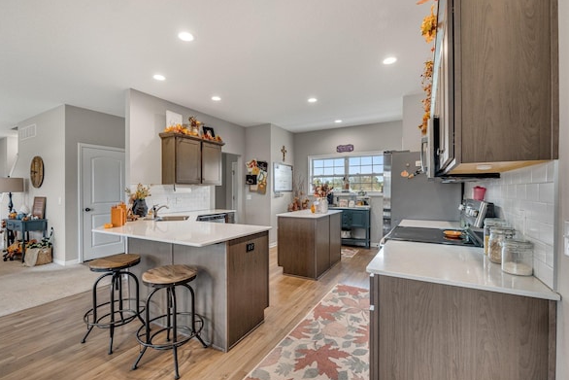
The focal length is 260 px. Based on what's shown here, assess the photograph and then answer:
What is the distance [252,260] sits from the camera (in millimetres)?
2334

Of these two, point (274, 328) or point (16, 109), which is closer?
point (274, 328)

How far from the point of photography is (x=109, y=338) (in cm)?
222

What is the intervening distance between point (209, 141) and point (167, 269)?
300cm

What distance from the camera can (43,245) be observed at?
14.4 ft

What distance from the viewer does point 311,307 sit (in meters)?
2.86

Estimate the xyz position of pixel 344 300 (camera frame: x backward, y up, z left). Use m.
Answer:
(-3.02, -1.27, -0.68)

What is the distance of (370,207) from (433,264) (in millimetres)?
4650

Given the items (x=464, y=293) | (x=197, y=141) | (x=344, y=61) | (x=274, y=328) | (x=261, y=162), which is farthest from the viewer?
(x=261, y=162)

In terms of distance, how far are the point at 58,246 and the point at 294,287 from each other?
4.16 metres

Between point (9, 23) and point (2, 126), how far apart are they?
5300mm

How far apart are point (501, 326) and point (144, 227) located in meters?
2.74

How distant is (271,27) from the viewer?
7.74 feet

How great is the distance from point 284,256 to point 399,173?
200cm

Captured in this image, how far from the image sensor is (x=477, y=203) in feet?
7.15

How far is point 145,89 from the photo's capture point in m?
3.72

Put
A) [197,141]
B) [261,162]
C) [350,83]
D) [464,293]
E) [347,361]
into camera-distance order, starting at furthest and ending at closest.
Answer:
1. [261,162]
2. [197,141]
3. [350,83]
4. [347,361]
5. [464,293]

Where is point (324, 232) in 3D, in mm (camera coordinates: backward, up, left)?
(-3962, -643, -600)

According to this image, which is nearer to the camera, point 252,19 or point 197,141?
point 252,19

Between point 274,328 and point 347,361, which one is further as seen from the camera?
point 274,328

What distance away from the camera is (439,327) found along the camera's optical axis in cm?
120

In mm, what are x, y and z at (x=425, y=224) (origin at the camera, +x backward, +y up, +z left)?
(-3025, -396, -1600)

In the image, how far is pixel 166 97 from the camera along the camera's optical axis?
4.06 metres
